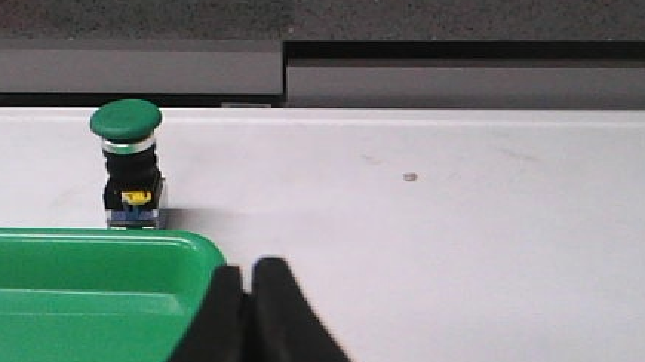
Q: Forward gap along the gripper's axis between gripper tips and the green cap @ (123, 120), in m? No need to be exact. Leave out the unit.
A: 0.27
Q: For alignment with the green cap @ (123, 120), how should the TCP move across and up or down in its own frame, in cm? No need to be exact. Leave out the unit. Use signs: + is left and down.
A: [+7, +7]
